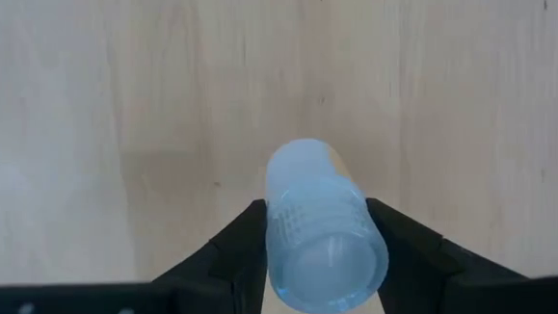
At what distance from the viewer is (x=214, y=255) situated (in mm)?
67

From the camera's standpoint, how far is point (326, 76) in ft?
0.499

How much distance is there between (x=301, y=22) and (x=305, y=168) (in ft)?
0.262

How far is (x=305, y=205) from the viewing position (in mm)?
83

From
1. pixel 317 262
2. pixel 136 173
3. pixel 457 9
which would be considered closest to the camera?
pixel 317 262

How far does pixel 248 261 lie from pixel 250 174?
95 mm

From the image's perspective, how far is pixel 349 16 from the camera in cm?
14.7

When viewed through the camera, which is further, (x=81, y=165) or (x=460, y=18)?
(x=81, y=165)

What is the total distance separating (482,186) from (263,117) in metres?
0.116

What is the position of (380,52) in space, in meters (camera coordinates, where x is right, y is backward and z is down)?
(0.048, -0.148, -0.050)

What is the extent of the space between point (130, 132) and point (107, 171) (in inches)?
1.01

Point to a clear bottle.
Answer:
(320, 234)

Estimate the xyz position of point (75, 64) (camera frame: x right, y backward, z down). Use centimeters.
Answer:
(-10.3, -16.2, -4.7)

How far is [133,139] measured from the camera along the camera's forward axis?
16.5cm

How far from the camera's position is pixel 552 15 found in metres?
0.139

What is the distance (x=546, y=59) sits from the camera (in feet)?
0.466

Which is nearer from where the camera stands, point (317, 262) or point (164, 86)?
point (317, 262)

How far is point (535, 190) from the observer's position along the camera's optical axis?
0.151 meters
